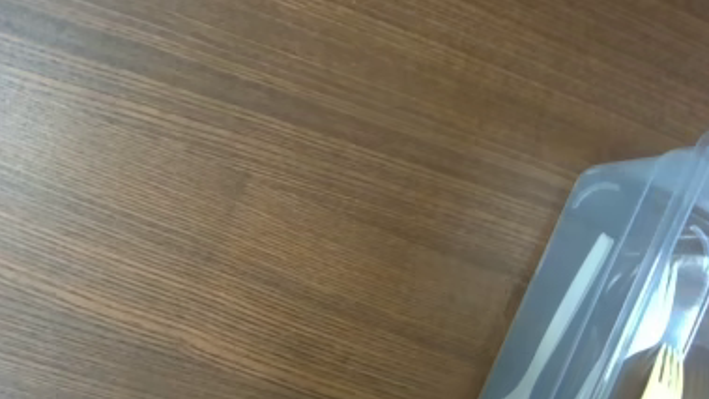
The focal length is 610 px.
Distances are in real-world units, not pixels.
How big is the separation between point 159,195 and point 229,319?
0.242 ft

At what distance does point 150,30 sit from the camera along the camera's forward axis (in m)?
0.303

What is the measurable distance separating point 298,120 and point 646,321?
0.232 meters

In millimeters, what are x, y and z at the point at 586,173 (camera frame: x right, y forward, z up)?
(132, 363, 14)

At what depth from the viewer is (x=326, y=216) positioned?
326 millimetres

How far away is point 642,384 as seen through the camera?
36.4 cm

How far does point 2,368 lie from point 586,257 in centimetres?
32.4

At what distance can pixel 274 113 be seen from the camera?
319 millimetres

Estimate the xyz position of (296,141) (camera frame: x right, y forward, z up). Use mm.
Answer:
(-31, 322, 30)

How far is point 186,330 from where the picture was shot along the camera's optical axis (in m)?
0.308

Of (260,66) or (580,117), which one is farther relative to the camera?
(580,117)

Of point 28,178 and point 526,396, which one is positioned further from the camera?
point 526,396

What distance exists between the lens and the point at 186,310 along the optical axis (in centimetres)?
30.8

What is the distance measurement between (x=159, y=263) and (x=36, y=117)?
0.095m

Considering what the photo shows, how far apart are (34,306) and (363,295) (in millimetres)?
171

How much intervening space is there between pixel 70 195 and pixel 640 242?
1.028ft

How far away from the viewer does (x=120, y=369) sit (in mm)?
300

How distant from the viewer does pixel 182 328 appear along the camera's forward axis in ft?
1.010

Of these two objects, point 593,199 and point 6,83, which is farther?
point 593,199

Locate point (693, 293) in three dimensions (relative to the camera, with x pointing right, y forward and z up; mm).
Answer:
(200, 377, -56)

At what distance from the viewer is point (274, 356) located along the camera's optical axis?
320 mm
